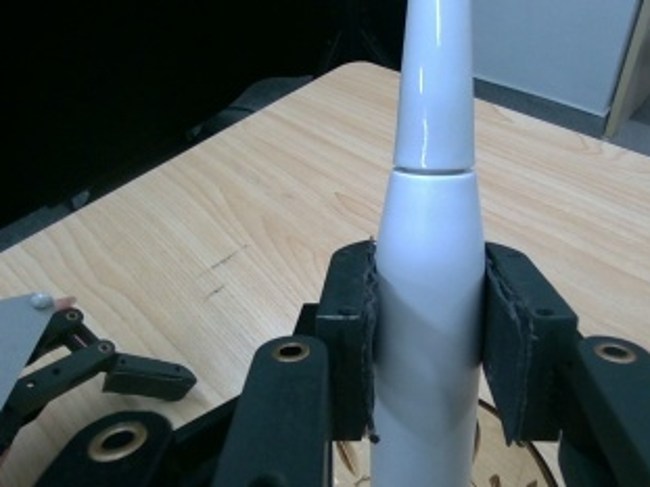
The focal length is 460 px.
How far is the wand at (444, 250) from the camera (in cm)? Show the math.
Actual span ≈ 2.1 cm
Edges: (377, 249), (483, 251)
Span in the image = √((483 - 377)² + (251 - 249)²) = 106 px
Distance = focal length · actual span / span in the image = 460 · 2.1 / 106 = 9.1 cm
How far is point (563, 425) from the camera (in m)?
0.07
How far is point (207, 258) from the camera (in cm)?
32.1
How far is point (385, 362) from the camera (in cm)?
9.3
